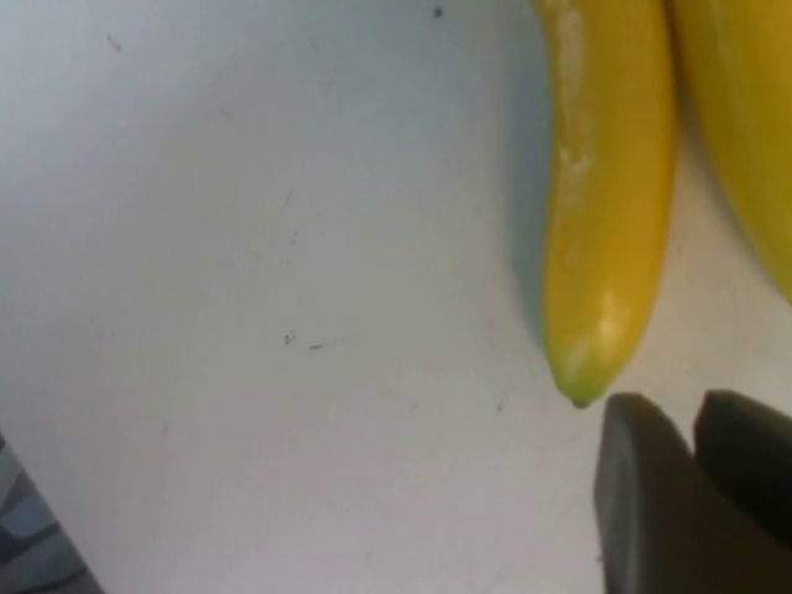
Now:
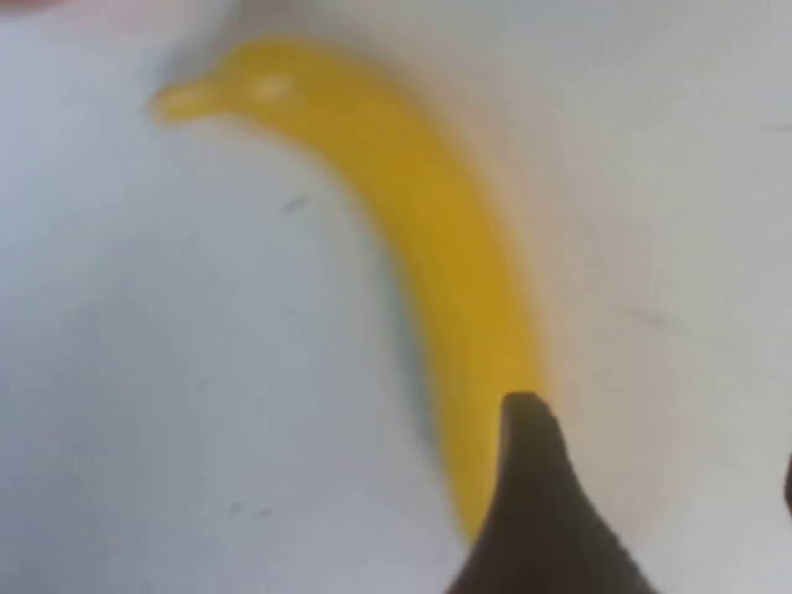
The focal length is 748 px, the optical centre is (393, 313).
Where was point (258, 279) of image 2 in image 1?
[350, 121]
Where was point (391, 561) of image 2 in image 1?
[444, 406]
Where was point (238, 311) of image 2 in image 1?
[325, 150]
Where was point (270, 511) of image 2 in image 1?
[324, 350]
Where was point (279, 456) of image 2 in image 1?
[343, 292]
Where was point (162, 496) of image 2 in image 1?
[213, 332]
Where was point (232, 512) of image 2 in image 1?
[283, 351]
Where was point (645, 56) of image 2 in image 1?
out of view
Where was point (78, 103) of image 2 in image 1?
out of view
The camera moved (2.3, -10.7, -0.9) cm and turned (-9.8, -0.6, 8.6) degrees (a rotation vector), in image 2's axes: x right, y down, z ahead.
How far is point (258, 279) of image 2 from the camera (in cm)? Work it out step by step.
In image 1: (350, 121)
Lens distortion: small
With the camera's turn undone = (350, 121) rotated by (9.8, 0.6, -8.6) degrees = (316, -14)
Disparity in y = -14 − 279 = -293 px
Pixels from centre = -14 − 313 = -327 px
Depth = (focal length × move down − pixels from centre × move ahead) / disparity = (748 × (-10.7) − (-327) × (-0.9)) / (-293) = (-8003.6 − 294.3) / (-293) = -8297.9 / (-293) = 28.3 cm
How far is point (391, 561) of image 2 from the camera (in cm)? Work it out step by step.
In image 1: (444, 406)
Lens distortion: small
With the camera's turn undone = (444, 406) rotated by (9.8, 0.6, -8.6) degrees = (455, 269)
Disparity in y = 269 − 561 = -292 px
Pixels from centre = 269 − 313 = -44 px
Depth = (focal length × move down − pixels from centre × move ahead) / disparity = (748 × (-10.7) − (-44) × (-0.9)) / (-292) = (-8003.6 − 39.6) / (-292) = -8043.2 / (-292) = 27.5 cm
